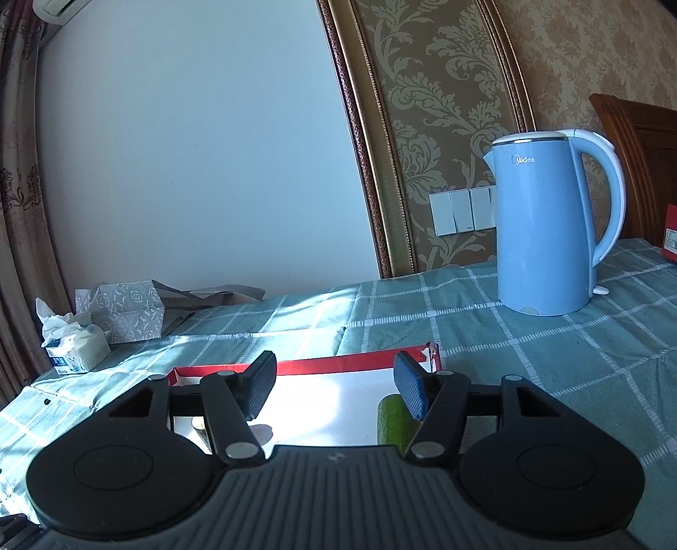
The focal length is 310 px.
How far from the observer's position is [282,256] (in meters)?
0.770

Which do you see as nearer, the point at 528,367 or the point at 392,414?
the point at 392,414

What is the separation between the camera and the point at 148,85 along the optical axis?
0.685 meters

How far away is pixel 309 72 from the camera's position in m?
0.617

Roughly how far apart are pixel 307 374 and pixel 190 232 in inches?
25.55

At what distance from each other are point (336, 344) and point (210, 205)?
0.563 meters

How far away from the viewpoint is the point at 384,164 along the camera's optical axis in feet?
1.971

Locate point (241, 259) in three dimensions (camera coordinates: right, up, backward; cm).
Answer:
(-24.1, 5.8, -79.4)

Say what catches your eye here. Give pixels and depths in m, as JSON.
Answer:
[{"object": "light blue Midea kettle", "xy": [545, 228], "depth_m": 0.320}, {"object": "patterned gift bag", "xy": [122, 311], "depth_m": 0.556}, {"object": "tissue pack", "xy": [76, 347], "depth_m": 0.444}, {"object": "boxed cucumber", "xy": [394, 419], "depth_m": 0.211}]

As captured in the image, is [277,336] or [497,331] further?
[277,336]

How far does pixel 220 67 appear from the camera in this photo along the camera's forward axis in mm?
646

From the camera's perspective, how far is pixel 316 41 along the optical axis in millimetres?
586

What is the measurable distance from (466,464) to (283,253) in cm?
74.1

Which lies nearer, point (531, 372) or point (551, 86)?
point (531, 372)

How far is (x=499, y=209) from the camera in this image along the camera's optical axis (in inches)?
14.99

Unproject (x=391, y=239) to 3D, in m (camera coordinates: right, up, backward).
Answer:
(0.115, 0.087, -0.644)

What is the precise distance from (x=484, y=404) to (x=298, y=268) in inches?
27.73

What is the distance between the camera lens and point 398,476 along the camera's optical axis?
0.049m
